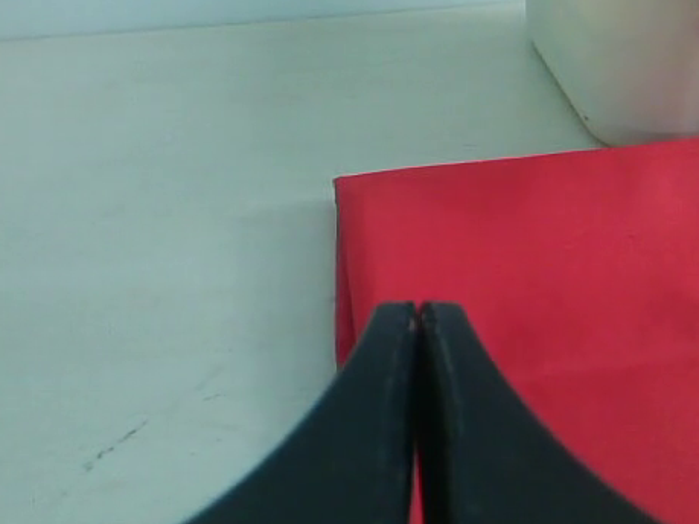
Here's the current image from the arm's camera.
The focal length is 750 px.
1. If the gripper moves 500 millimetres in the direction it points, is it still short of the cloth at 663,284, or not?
No.
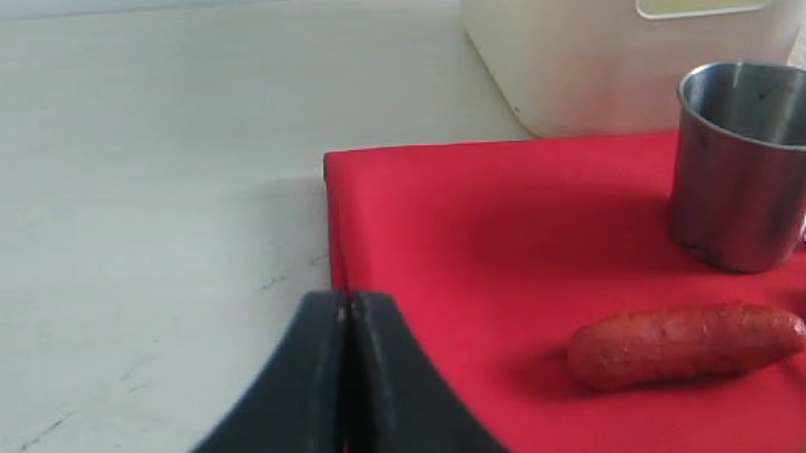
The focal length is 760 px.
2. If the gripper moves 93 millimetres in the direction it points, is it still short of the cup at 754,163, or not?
Yes.
